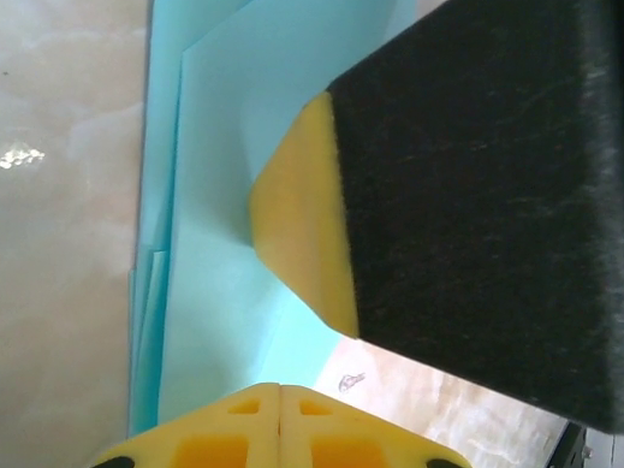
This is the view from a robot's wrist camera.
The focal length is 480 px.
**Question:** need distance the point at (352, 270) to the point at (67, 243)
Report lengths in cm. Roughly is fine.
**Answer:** roughly 5 cm

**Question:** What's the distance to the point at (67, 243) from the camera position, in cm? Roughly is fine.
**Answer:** 8 cm, roughly.

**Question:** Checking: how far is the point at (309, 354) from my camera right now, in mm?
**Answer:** The point at (309, 354) sits about 133 mm away.

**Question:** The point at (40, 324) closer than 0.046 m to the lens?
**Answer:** no

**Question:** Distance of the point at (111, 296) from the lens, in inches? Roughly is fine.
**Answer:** Around 3 in.

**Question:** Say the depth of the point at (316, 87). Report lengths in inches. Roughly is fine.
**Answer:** That's 5 in.

